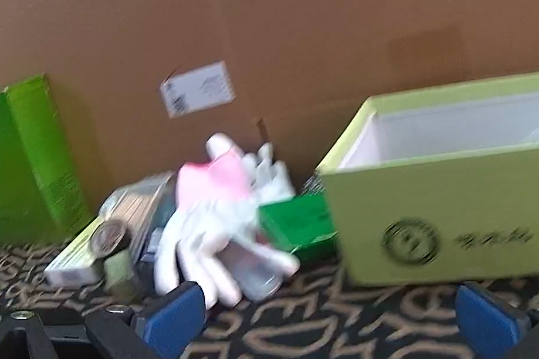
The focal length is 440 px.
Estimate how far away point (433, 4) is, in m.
0.37
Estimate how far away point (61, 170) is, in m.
0.49
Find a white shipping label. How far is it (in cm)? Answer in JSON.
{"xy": [199, 88], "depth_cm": 44.1}
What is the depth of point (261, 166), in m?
0.42
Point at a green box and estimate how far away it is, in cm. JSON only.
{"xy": [437, 186], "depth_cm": 24.6}
